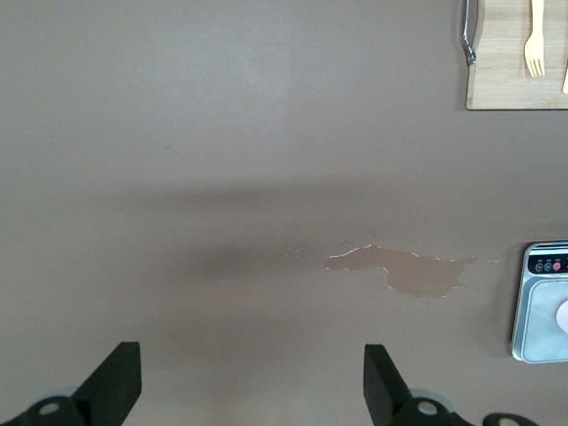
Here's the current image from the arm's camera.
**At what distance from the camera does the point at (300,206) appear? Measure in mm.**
About 544 millimetres.

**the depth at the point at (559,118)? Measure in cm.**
It's 55.0 centimetres away.

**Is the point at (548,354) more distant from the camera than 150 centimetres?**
no

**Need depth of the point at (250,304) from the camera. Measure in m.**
I'd estimate 0.573 metres.

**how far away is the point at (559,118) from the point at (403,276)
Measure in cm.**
It's about 32.1 centimetres.

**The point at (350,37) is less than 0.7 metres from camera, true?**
yes

